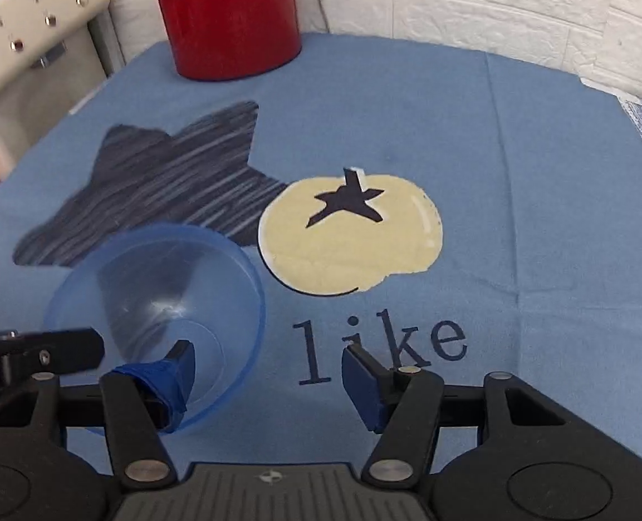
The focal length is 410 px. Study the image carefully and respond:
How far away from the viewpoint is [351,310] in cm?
20.1

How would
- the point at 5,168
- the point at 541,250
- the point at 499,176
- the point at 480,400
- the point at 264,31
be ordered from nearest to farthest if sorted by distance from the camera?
1. the point at 480,400
2. the point at 541,250
3. the point at 499,176
4. the point at 264,31
5. the point at 5,168

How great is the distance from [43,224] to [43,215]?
0.011 meters

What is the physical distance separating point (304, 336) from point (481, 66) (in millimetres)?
326

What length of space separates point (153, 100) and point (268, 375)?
0.944ft

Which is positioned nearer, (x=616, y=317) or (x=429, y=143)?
(x=616, y=317)

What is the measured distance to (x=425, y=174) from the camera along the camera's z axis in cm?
25.9

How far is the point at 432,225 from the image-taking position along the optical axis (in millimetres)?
233

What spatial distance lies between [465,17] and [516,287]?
30.8 centimetres

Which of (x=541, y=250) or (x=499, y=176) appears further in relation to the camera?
(x=499, y=176)

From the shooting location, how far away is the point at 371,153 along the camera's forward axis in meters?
0.275

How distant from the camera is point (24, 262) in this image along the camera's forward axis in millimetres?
228

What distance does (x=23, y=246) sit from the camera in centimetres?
23.6

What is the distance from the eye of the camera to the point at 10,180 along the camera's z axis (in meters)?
0.286

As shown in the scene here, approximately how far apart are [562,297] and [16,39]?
514 mm

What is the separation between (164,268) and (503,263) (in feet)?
0.578

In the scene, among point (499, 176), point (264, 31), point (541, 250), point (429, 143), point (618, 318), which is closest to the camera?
point (618, 318)

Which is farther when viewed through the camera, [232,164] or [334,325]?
[232,164]

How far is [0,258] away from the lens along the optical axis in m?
0.230

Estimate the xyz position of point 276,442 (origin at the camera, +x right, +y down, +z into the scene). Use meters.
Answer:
(-0.017, 0.077, 0.162)

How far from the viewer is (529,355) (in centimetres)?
18.1

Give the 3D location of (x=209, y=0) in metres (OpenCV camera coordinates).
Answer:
(-0.092, -0.228, 0.302)

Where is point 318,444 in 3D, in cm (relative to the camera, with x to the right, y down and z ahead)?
(0.1, 7.7, 16.2)
